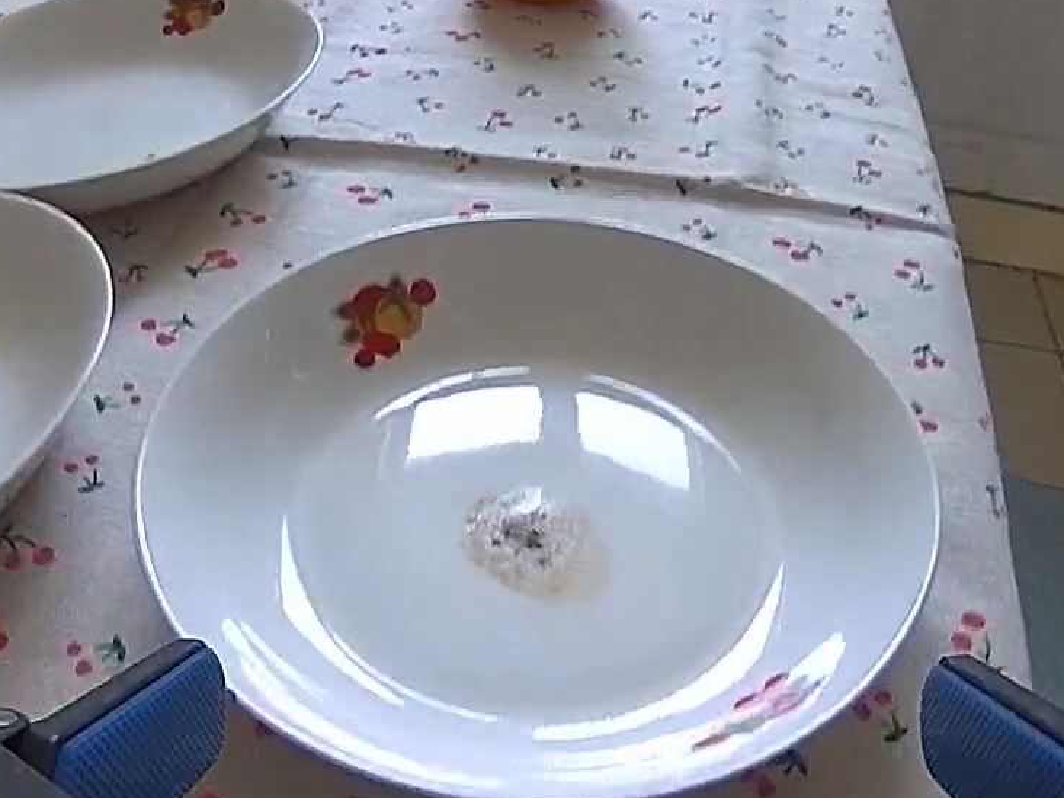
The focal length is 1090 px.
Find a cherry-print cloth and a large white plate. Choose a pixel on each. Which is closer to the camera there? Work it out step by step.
Cherry-print cloth: at (730, 102), depth ≈ 45.1 cm
Large white plate: at (585, 541), depth ≈ 25.9 cm
Comparison: 25.9 < 45.1
Answer: large white plate
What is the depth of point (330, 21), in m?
0.495
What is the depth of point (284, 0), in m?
0.432
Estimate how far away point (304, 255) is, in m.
0.351
